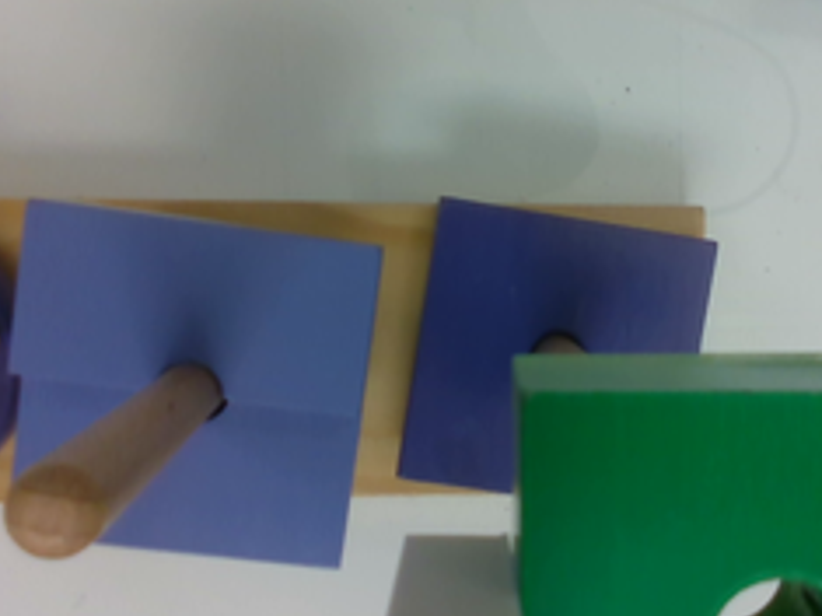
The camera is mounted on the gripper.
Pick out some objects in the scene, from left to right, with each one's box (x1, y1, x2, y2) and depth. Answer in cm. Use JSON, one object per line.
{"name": "purple square block", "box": [10, 203, 381, 567], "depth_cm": 23.3}
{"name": "blue block", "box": [14, 382, 357, 567], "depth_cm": 24.7}
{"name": "purple square block", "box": [399, 200, 717, 494], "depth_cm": 29.3}

